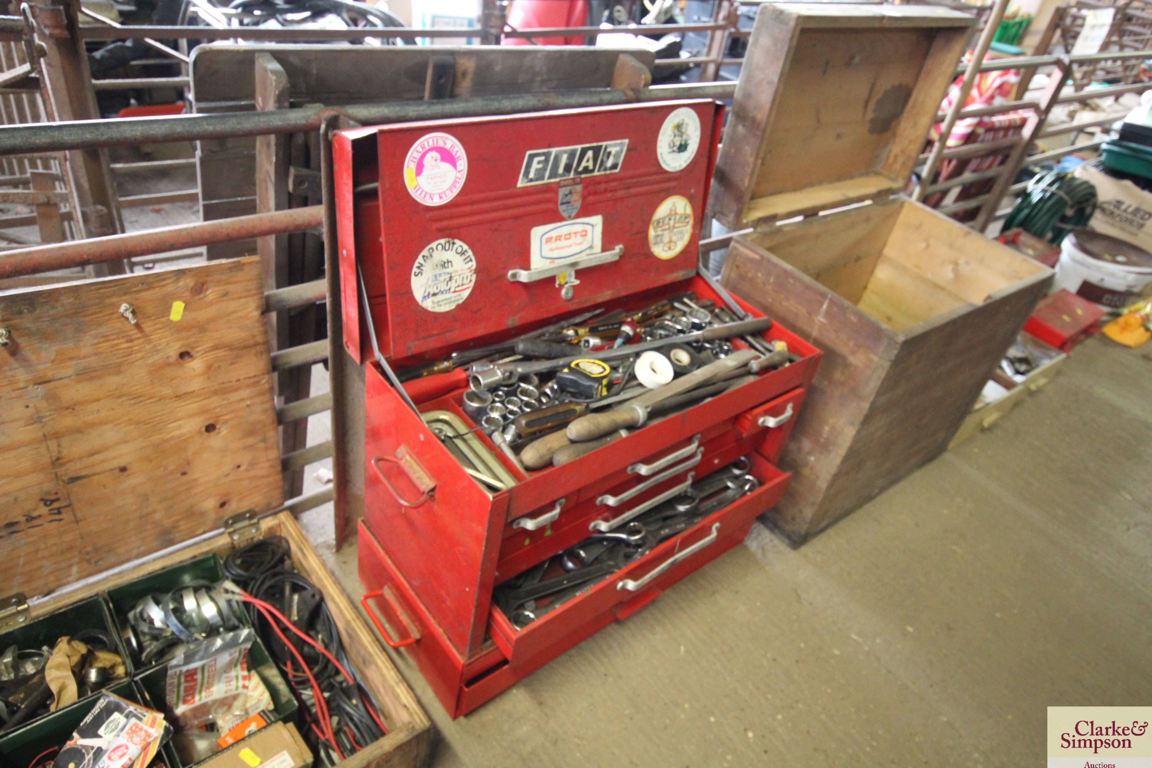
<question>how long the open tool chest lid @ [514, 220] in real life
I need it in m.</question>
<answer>approximately 0.57 m</answer>
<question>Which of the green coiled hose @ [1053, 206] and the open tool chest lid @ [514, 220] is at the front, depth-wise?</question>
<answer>the open tool chest lid</answer>
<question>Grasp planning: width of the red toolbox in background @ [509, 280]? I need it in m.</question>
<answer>approximately 0.71 m</answer>
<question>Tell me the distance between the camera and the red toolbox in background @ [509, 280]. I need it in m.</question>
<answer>approximately 1.30 m</answer>
